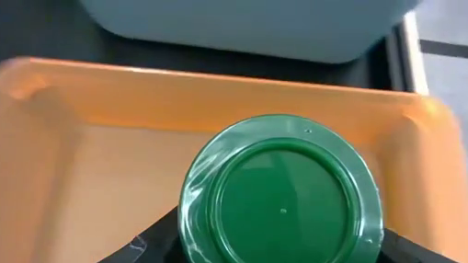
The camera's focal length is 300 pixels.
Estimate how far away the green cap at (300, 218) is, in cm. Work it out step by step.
Actual span ≈ 4.4 cm
Endpoints: (179, 218), (381, 218)
Apparent span = 381 - 179 = 202 px
Depth = focal length × actual span / apparent span = 300 × 4.4 / 202 = 6.5 cm
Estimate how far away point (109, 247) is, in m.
0.201
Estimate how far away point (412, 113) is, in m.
0.183
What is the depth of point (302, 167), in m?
0.067
